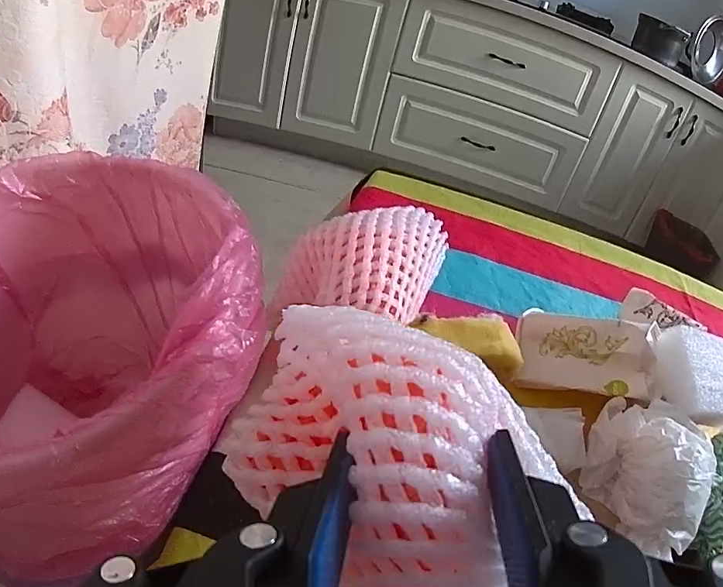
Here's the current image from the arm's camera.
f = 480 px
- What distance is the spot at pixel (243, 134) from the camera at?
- 6.1 ft or so.
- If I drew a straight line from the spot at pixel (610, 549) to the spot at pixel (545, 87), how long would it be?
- ~5.5 ft
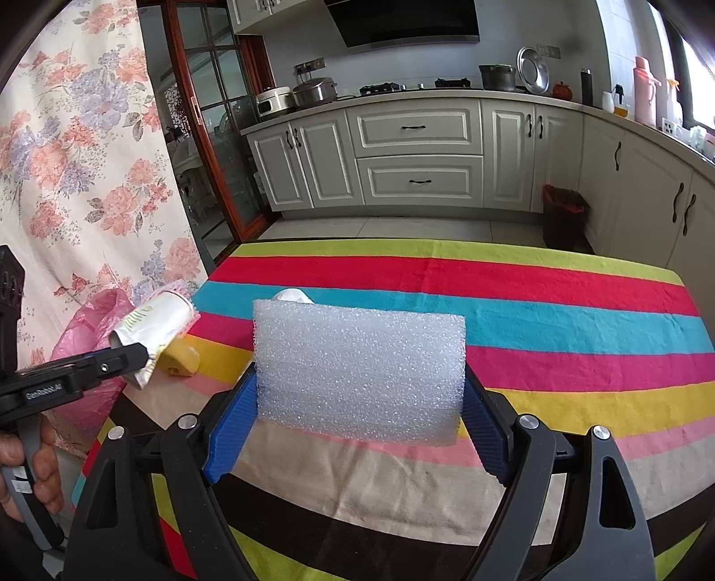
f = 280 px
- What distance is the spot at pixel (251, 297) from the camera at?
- 1.2 ft or so.
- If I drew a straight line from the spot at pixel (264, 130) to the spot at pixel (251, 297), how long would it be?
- ~5.5 ft
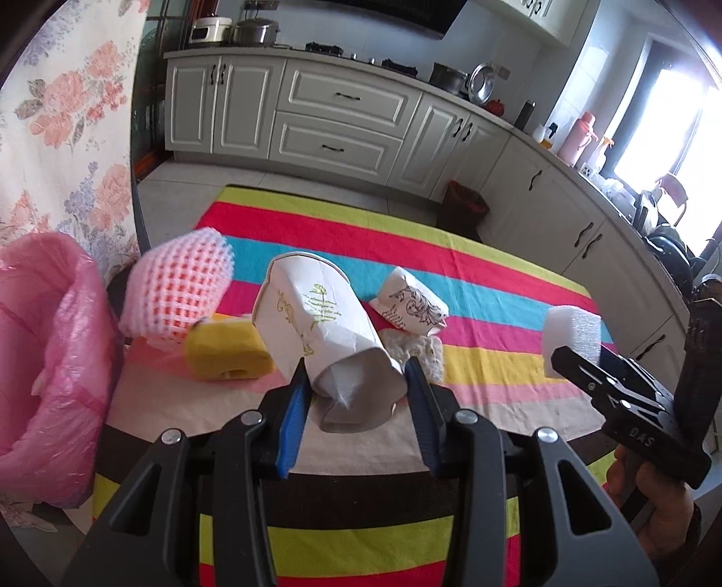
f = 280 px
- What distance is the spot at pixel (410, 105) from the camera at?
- 4.0 ft or so.
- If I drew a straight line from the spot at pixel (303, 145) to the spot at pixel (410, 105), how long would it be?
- ~2.1 ft
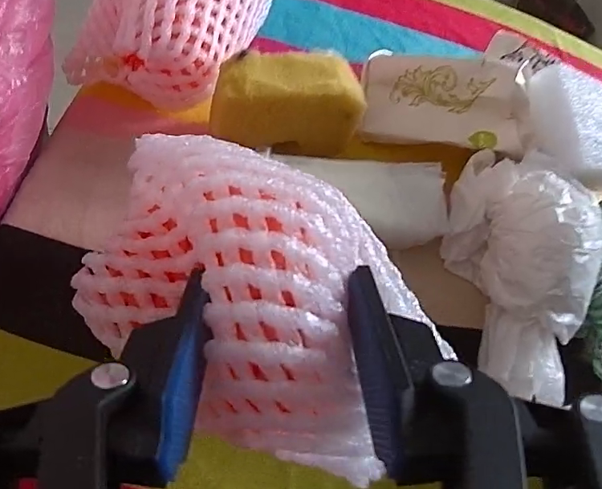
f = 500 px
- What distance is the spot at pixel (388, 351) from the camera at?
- 0.3 ft or so.
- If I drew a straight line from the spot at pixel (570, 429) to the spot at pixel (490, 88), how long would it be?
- ~0.6 ft
